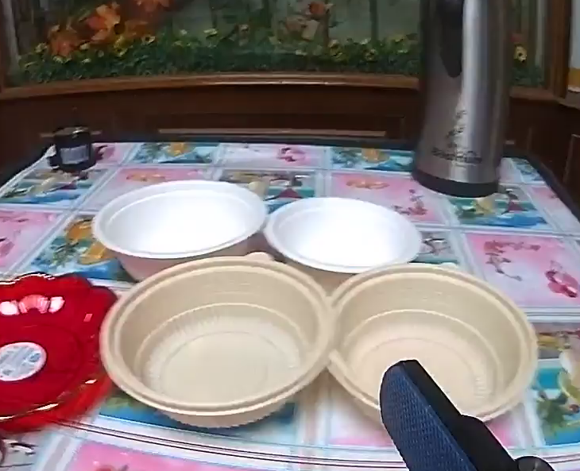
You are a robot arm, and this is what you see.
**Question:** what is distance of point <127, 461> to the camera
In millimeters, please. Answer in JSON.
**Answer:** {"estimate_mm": 249}

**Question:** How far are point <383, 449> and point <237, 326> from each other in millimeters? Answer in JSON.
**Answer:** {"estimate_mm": 144}

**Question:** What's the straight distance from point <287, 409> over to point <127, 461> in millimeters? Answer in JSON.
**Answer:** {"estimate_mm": 103}

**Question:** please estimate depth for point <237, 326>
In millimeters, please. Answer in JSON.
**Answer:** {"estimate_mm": 356}

